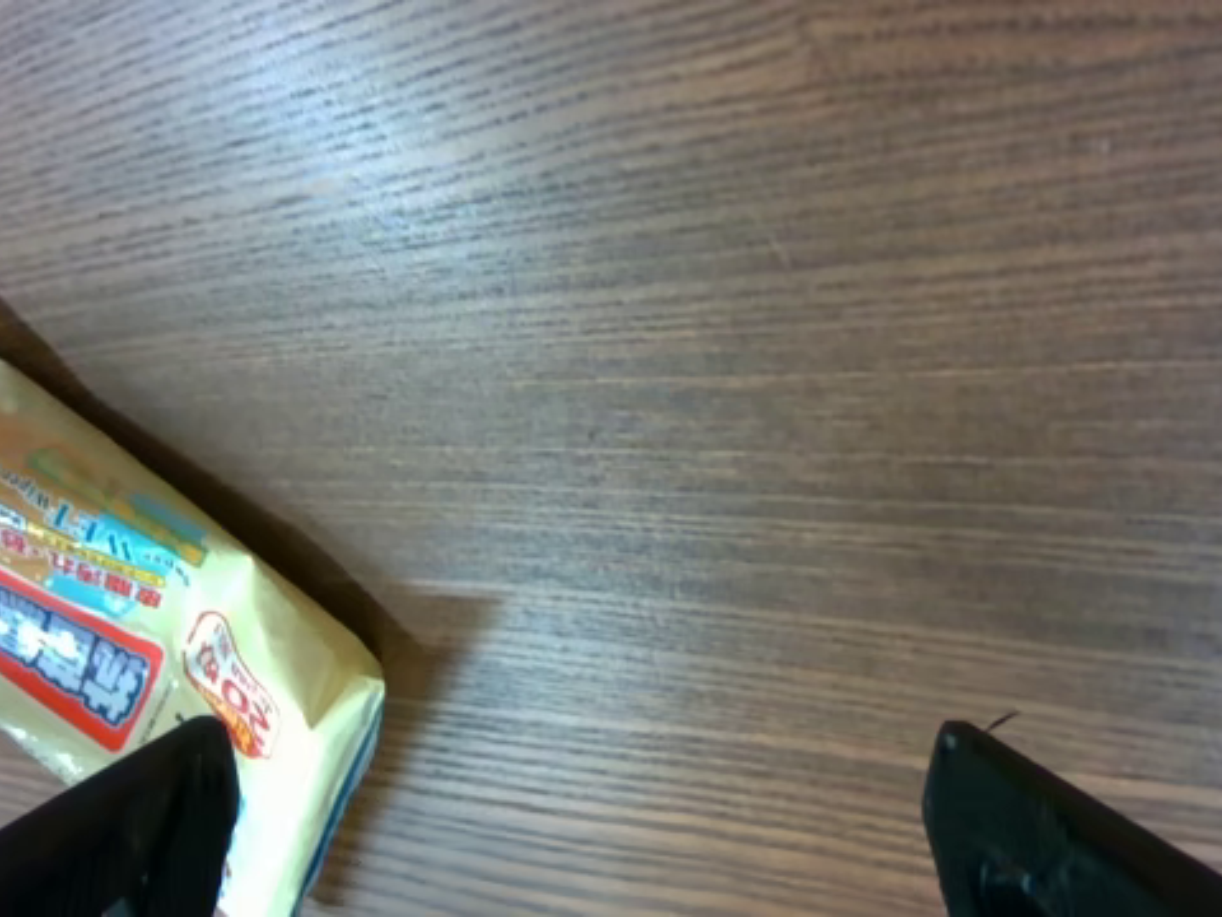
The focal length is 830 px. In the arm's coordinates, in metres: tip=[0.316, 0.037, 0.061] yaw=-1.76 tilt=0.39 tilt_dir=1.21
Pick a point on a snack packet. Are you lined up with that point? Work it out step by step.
Snack packet: at (19, 561)
Going straight down, the gripper lands at: (726, 509)
Error right in the image ≈ -0.179 m
Error up in the image ≈ -0.036 m
Image right, in the arm's axes = (cos(yaw), sin(yaw)) = (cos(-1.76), sin(-1.76)) = (-0.188, -0.982)
Image up, in the arm's axes = (-sin(yaw), cos(yaw)) = (0.982, -0.188)
Move = error right × image right + error up × image up = -0.179 × (-0.188, -0.982) + (-0.036) × (0.982, -0.188) = (-0.002, 0.183) m
Goal = tip + move = (0.316, 0.037) + (-0.002, 0.183) = (0.314, 0.220) m
Length of the move = √((-0.002)² + 0.183²) = 0.183 m
Lined up (within 0.02 m)? 0.183 ≥ 0.02, so no
